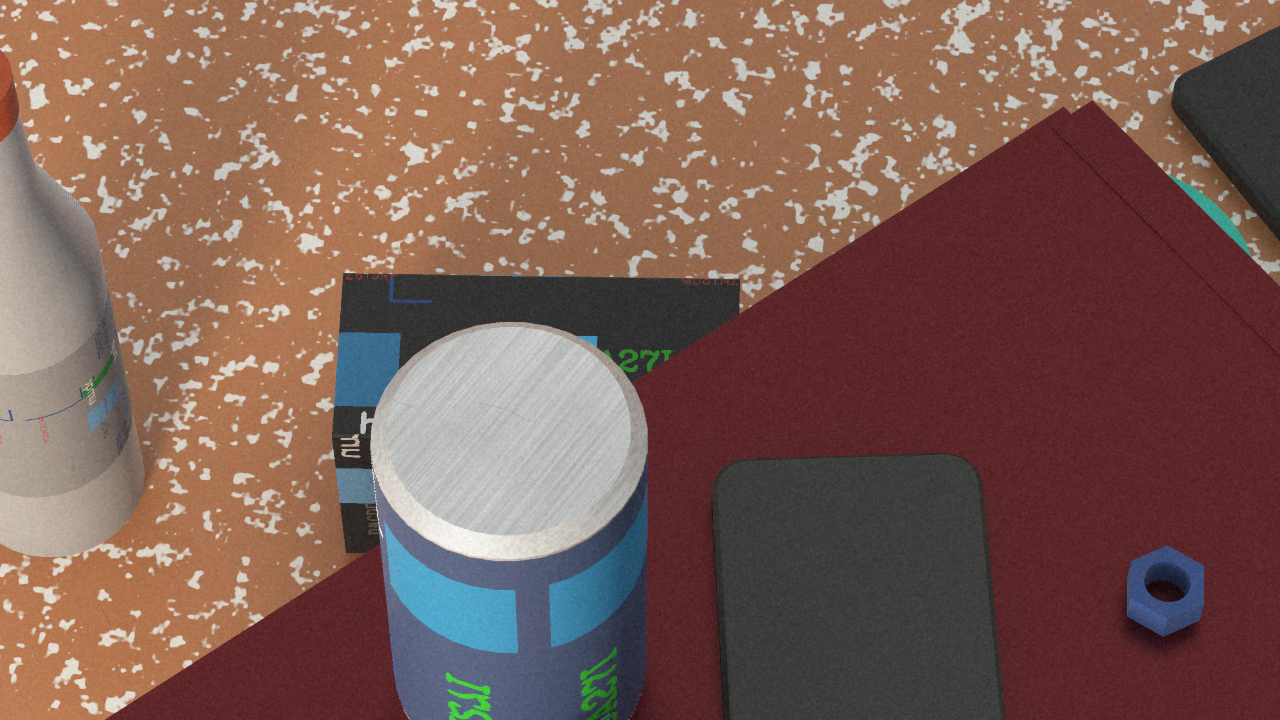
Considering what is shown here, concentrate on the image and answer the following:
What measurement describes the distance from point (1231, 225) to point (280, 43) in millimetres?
355

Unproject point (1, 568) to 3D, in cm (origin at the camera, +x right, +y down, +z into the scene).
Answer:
(-21.5, 7.0, 133.7)

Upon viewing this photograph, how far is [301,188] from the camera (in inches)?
55.95

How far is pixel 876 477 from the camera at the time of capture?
1066 mm

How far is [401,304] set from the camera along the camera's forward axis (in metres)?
1.30

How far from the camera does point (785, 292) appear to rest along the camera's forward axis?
110.8cm

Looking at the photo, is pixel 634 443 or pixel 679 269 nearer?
pixel 634 443

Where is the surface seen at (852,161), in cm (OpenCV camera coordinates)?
(7.6, -7.1, 142.8)

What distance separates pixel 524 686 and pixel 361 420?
1.022ft

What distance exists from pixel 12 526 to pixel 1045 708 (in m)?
0.43

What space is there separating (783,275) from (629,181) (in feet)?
0.22

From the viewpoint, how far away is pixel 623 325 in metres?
1.30

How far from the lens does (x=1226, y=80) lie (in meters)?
1.43

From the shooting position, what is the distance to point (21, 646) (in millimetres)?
1322

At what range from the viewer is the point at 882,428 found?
3.557ft

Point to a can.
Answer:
(513,527)

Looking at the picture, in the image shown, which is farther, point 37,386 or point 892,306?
point 37,386

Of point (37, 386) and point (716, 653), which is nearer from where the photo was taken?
point (716, 653)
